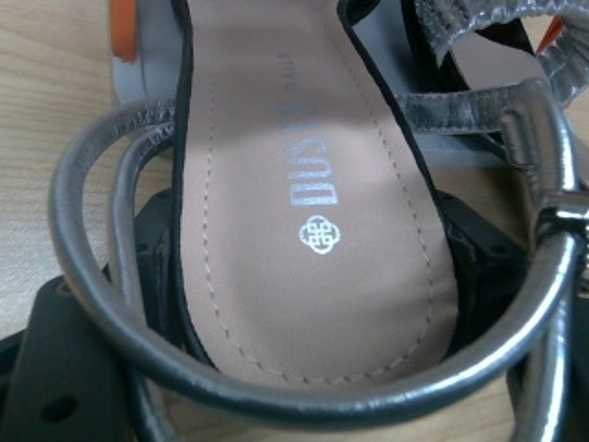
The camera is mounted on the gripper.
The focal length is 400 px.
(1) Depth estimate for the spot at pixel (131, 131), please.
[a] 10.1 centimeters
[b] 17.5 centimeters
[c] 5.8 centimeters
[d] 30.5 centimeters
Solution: [a]
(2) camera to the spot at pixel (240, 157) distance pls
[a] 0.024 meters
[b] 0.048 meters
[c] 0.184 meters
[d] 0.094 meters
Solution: [d]
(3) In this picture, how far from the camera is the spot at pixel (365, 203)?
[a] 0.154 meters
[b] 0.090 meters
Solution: [b]
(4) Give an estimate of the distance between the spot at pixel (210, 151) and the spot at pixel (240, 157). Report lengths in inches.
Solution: 0.3 inches.
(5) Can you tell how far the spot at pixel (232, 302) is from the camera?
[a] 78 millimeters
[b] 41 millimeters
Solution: [a]
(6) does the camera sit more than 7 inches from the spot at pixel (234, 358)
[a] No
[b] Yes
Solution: [a]
